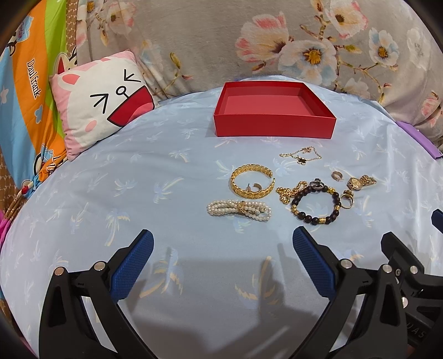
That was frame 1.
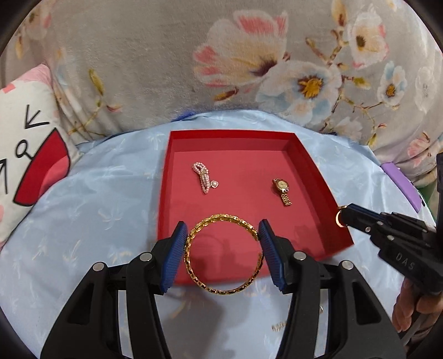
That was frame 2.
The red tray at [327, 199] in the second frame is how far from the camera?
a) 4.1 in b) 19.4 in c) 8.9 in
c
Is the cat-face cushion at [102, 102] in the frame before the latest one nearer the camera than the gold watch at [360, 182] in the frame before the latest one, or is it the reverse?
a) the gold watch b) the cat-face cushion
a
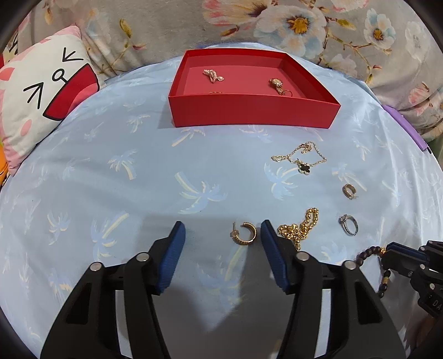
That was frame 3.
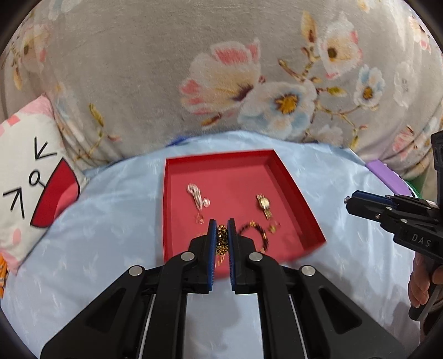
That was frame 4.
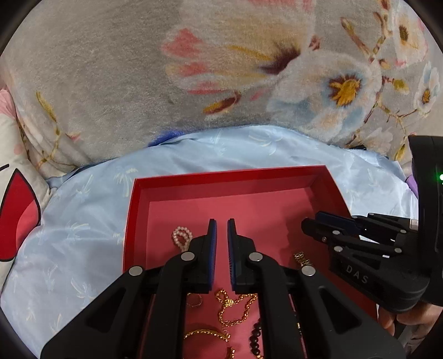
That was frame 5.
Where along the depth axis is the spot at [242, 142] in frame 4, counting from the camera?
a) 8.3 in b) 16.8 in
b
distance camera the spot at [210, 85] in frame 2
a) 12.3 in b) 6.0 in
a
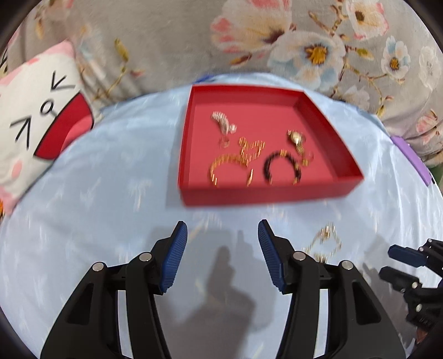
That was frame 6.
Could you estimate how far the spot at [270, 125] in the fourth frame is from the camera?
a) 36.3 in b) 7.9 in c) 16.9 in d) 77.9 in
c
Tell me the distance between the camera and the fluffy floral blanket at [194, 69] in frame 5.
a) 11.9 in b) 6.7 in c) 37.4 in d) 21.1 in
b
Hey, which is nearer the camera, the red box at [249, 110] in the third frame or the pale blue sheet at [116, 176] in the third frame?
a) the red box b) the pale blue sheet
b
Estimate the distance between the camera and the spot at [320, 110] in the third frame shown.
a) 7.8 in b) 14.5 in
a
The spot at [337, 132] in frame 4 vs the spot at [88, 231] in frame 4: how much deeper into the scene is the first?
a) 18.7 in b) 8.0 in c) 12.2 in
b
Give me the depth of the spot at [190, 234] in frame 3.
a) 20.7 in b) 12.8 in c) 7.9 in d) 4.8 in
d
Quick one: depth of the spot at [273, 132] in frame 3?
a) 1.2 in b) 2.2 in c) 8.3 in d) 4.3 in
c
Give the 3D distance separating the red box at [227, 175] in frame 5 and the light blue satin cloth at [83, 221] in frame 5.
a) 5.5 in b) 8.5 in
b
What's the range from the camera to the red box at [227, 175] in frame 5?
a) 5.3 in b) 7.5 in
b
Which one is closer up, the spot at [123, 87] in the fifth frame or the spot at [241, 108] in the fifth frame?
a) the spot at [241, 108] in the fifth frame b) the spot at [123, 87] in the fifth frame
b
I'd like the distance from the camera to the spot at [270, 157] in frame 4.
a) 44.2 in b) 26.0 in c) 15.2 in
c
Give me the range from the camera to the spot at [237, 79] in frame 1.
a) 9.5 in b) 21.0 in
b
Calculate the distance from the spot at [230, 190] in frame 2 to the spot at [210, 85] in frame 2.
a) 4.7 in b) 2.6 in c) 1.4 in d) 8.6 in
d
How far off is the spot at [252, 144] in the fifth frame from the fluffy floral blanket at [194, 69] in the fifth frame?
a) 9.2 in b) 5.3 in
b
